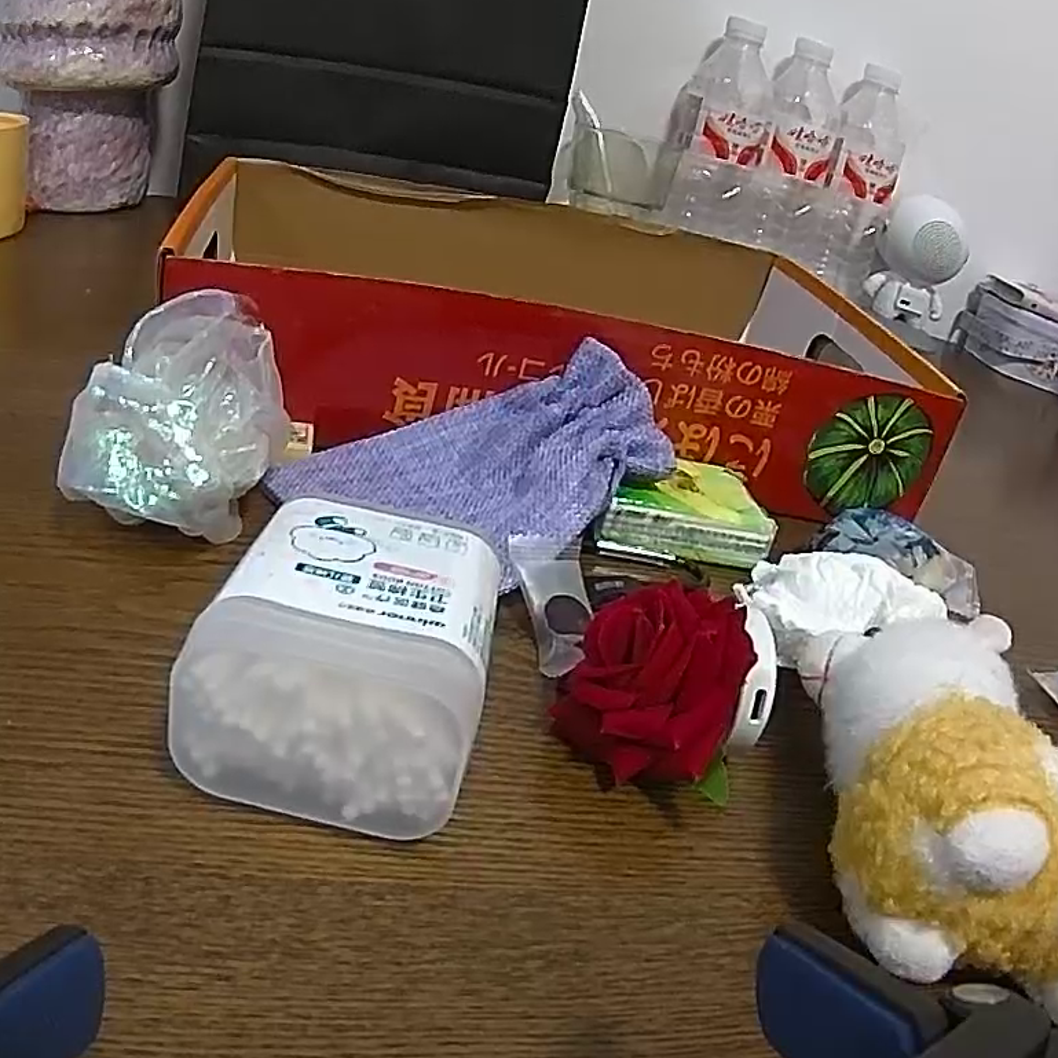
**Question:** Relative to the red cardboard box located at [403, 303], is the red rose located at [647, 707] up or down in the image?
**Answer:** down

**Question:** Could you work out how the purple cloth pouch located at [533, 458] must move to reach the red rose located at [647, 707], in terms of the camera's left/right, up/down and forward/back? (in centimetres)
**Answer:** 1.7 right, then 8.5 down, then 10.6 back

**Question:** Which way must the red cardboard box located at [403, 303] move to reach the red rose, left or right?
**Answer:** right

